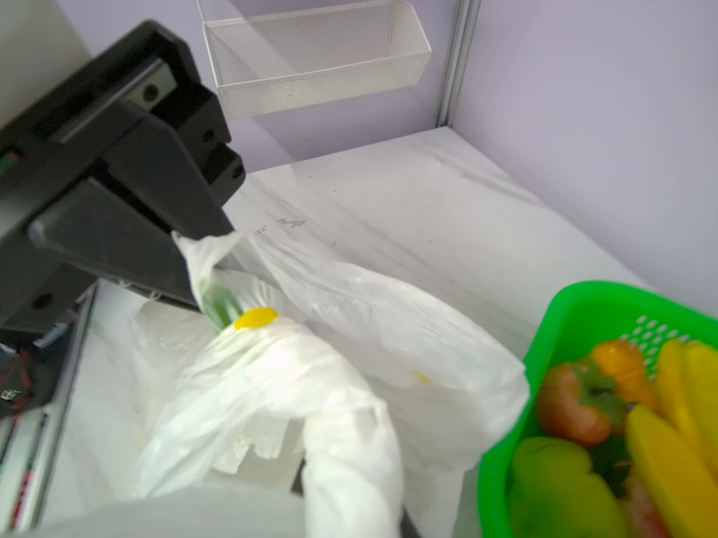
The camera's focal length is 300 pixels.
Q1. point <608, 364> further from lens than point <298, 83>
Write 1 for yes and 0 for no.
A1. 0

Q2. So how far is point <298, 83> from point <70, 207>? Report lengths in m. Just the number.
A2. 0.420

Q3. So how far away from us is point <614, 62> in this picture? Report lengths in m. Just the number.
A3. 0.406

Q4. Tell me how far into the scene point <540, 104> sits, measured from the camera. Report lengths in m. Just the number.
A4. 0.510

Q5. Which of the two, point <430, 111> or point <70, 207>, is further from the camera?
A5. point <430, 111>

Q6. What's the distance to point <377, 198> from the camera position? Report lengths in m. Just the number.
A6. 0.537

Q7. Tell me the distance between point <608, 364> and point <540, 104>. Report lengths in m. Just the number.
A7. 0.414

